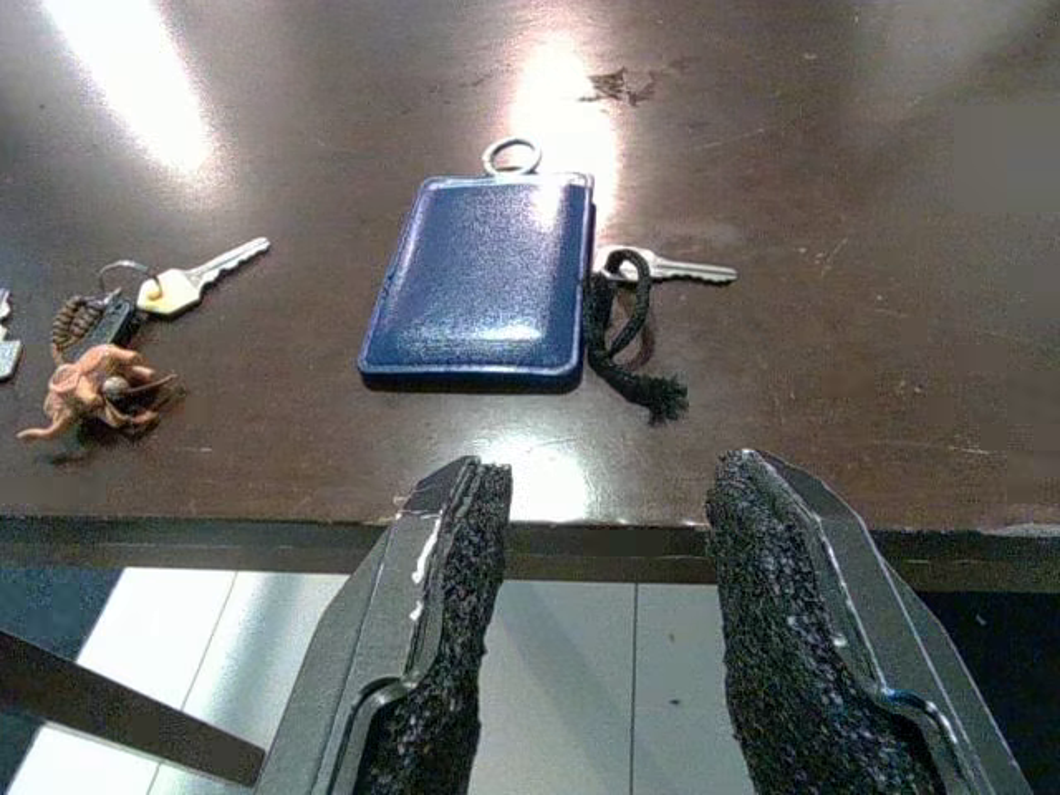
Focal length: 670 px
What is the distance between the camera and the blue leatherette card pouch at (x=481, y=297)? Round it. Reply in plain English.
Around 22 cm.
What is the distance between the camera and the silver key at (x=174, y=290)? Round it. Reply in plain English.
Around 25 cm.
10 cm wide hole, the blue leatherette card pouch at (x=481, y=297) pass or not
Return a boolean.
True
